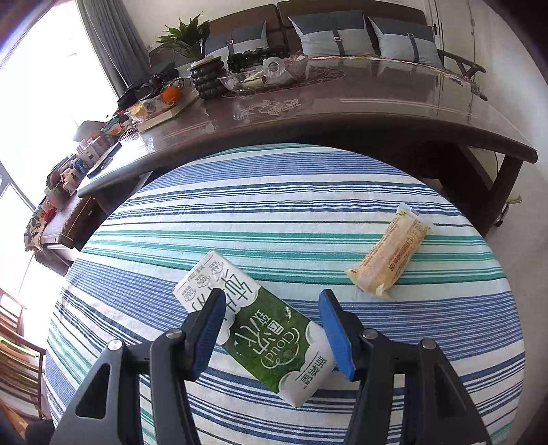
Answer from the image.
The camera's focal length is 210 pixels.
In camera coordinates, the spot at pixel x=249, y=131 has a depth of 29.8 cm.
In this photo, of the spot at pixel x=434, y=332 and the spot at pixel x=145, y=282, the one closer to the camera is the spot at pixel x=434, y=332.
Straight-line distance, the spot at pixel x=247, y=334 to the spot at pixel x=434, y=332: 13.7 cm.
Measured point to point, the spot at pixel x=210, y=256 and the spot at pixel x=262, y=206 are 9.3 cm apart.
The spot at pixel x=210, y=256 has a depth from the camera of 15.3 cm.
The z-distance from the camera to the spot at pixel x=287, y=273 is 17.2 cm.
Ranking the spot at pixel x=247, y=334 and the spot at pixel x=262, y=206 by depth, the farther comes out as the spot at pixel x=262, y=206.
